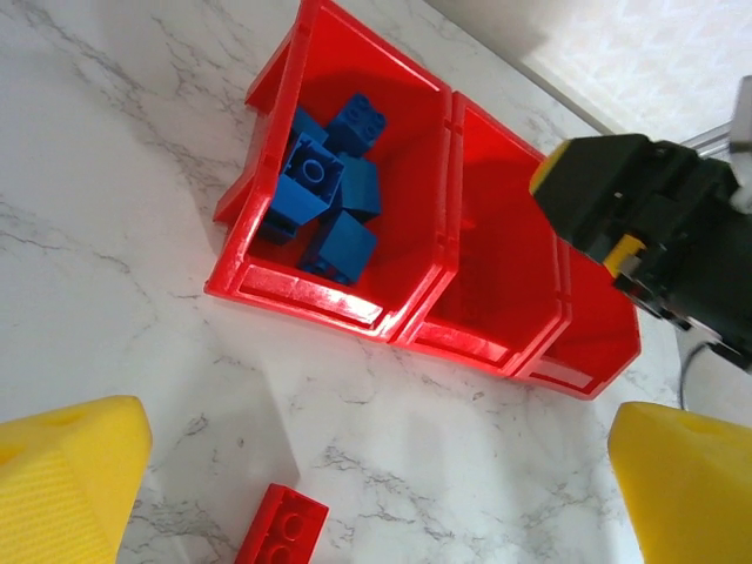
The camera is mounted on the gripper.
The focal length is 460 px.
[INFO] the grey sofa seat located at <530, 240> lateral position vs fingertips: Not in frame.
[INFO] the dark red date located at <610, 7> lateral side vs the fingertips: Not in frame.
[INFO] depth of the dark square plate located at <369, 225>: Not in view.
[INFO] containers (x, y): <300, 303>
